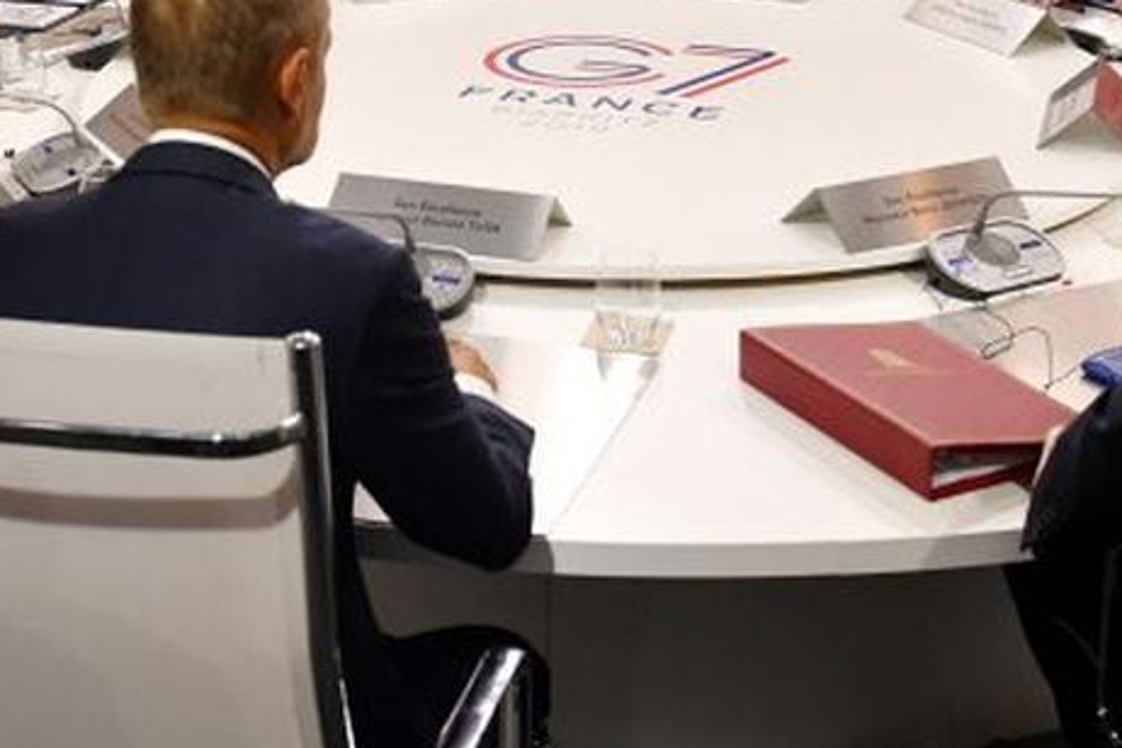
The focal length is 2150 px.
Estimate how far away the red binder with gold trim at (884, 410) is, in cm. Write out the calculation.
Opposite edges: (769, 327), (1027, 481)
Actual size ≈ 30.1 cm
Size in pixels = √((1027 - 769)² + (481 - 327)²) = 300 px
Distance from the camera = focal length · actual size / size in pixels = 2150 · 30.1 / 300 = 215.7 cm
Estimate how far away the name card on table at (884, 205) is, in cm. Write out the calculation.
Opposite edges: (785, 222), (1011, 181)
Actual size ≈ 28.4 cm
Size in pixels = √((1011 - 785)² + (222 - 181)²) = 230 px
Distance from the camera = focal length · actual size / size in pixels = 2150 · 28.4 / 230 = 265.5 cm
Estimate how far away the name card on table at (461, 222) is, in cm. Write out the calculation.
Opposite edges: (330, 196), (565, 224)
Actual size ≈ 28.5 cm
Size in pixels = √((565 - 330)² + (224 - 196)²) = 237 px
Distance from the camera = focal length · actual size / size in pixels = 2150 · 28.5 / 237 = 258.5 cm
